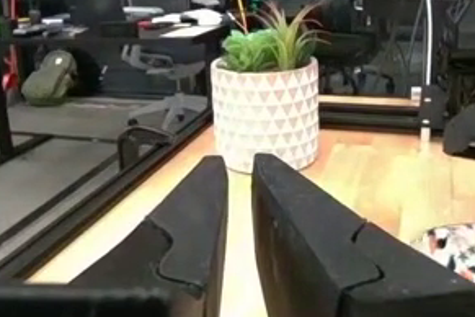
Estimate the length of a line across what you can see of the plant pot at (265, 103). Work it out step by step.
Real size: about 12.4 cm
Opposite edges: (214, 116), (317, 116)
Size in pixels = 317 - 214 = 103 px
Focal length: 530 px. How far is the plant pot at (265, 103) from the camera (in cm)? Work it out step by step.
Depth = focal length * real size / size in pixels = 530 * 12.4 / 103 = 63.8 cm
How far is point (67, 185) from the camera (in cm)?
251.6
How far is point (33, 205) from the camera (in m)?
2.33
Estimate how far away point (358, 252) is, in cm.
6.6
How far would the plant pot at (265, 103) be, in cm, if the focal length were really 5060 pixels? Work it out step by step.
Depth = focal length * real size / size in pixels = 5060 * 12.4 / 103 = 609.2 cm
